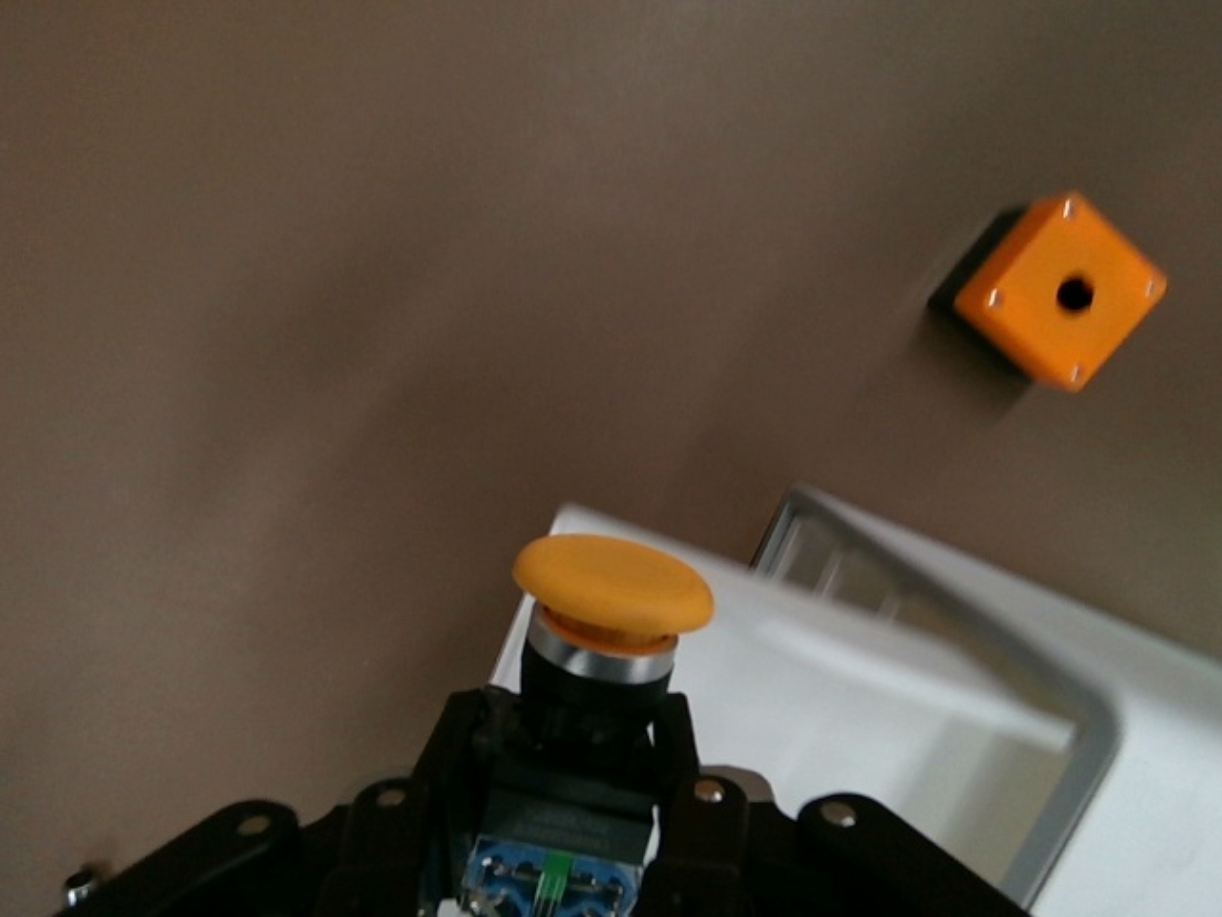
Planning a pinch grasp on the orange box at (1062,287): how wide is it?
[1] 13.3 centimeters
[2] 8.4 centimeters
2
